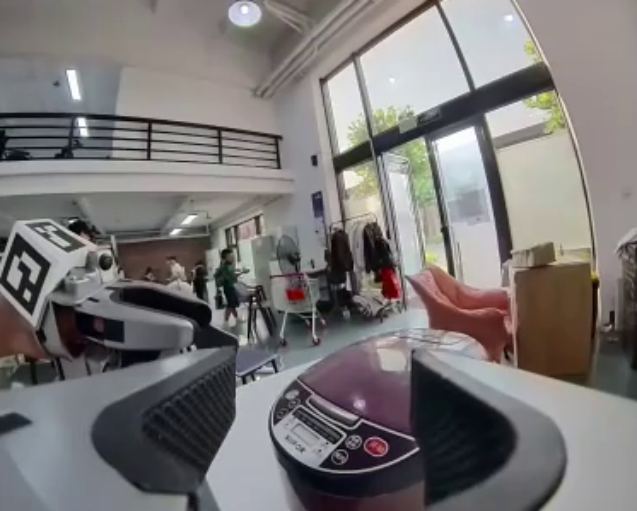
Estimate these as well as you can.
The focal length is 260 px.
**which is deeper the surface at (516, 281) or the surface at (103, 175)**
The surface at (103, 175).

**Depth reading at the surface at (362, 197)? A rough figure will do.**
About 429 cm.

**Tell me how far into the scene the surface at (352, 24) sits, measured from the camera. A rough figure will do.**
About 331 cm.

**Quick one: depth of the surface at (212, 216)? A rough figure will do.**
About 601 cm.

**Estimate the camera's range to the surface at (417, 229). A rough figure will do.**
About 394 cm.

